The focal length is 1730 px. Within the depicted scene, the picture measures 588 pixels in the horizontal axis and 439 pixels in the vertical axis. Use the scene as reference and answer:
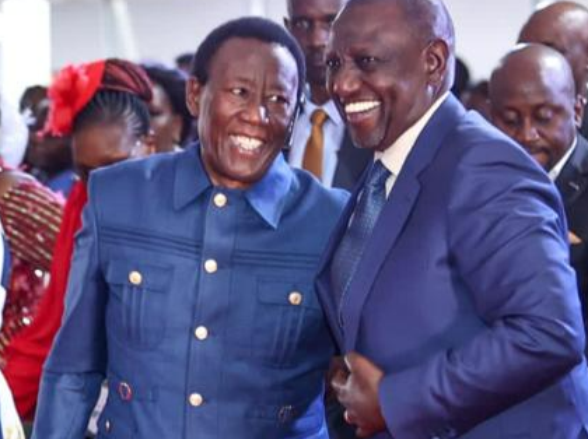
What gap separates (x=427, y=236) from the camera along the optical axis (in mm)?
2891

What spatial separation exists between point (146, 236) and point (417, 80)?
0.67 meters

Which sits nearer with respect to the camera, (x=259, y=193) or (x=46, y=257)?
(x=259, y=193)

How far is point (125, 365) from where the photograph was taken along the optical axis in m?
3.36

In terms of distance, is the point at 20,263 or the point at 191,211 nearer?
the point at 191,211

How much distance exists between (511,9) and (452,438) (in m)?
13.2

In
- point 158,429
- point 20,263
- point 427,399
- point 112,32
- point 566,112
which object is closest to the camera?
point 427,399

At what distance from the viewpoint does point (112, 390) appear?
3.40 m

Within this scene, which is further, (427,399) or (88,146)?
(88,146)

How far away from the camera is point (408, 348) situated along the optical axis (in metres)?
2.88

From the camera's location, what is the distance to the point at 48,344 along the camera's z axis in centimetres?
478

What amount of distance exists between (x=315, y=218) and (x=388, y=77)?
0.51 m

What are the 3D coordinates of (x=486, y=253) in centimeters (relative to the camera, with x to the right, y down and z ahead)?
(31, 6, 281)

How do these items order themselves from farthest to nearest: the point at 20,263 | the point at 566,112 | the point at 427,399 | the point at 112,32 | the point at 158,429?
the point at 112,32 > the point at 20,263 > the point at 566,112 > the point at 158,429 > the point at 427,399

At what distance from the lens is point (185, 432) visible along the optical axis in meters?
3.29

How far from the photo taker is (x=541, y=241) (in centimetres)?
281

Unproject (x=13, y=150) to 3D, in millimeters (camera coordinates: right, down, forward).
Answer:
(-1015, -251, 6227)

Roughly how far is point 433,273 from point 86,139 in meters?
2.38

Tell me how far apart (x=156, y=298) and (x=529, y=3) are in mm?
12485

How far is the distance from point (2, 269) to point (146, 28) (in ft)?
49.2

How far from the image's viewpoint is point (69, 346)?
339 centimetres

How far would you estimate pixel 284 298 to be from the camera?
3343 millimetres

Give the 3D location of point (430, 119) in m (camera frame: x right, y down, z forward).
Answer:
(0.24, -0.17, 3.03)
